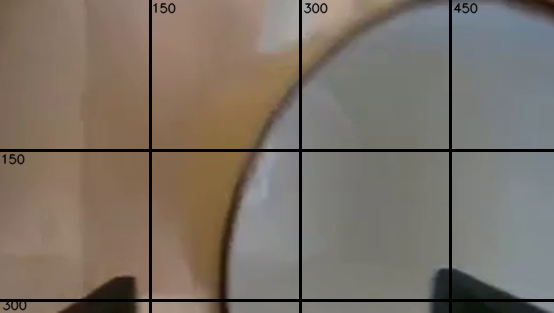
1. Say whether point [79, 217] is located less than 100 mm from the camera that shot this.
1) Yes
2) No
2)
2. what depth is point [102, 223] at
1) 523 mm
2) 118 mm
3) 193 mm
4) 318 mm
3)
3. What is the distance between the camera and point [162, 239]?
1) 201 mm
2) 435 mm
1)
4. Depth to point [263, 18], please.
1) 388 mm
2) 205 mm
2)
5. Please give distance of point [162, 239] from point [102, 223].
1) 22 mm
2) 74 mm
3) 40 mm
1)
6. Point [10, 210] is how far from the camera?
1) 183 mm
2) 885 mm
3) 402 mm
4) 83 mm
1)
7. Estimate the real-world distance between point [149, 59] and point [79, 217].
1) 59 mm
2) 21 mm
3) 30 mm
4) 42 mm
1)
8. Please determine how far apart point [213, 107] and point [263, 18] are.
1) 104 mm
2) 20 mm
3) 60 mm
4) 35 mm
4)
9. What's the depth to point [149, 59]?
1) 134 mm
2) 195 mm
2)
